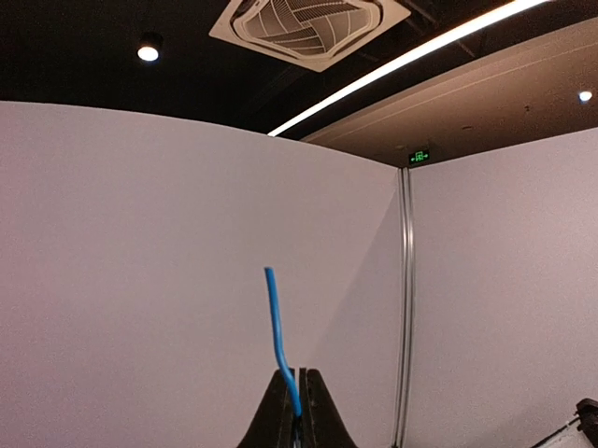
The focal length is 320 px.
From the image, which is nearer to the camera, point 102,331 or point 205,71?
point 102,331

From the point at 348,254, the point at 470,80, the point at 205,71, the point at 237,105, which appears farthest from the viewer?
the point at 237,105

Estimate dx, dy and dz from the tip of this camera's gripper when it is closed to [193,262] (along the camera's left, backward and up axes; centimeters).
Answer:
(20.1, -50.6, -3.3)

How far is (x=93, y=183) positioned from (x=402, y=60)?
2141 mm

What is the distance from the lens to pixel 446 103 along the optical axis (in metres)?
2.522

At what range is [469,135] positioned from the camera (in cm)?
297.8

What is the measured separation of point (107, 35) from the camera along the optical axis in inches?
81.04

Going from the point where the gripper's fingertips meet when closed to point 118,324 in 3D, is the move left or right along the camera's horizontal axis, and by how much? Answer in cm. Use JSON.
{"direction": "left", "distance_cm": 32.8}

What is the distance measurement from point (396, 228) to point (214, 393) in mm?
686

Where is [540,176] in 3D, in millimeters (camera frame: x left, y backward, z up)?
(-602, -622, 106)

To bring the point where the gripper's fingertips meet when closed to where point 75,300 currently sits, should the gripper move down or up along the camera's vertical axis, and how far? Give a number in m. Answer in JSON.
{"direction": "down", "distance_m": 0.092}

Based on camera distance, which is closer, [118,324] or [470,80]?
[118,324]

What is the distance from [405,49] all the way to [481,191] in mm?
1810

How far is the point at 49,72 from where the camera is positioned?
2.265 metres

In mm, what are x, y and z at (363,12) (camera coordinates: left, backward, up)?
(-432, -1731, 1340)

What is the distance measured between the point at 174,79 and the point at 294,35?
1537 millimetres

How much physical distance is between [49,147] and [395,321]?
0.988 m

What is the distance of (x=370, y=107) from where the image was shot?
2856 millimetres

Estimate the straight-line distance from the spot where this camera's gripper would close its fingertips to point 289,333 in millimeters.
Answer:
642

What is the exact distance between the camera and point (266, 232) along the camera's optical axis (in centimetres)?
69.7

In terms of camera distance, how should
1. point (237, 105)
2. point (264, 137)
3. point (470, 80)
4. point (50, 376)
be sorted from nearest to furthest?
1. point (50, 376)
2. point (264, 137)
3. point (470, 80)
4. point (237, 105)

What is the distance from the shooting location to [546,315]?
579 mm

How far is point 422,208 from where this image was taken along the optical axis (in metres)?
0.926

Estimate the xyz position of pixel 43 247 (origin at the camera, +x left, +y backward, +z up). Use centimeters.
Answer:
(44.7, -44.1, -5.0)

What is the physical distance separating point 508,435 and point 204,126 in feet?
3.567

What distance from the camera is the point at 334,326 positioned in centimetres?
77.4

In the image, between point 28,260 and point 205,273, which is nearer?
point 28,260
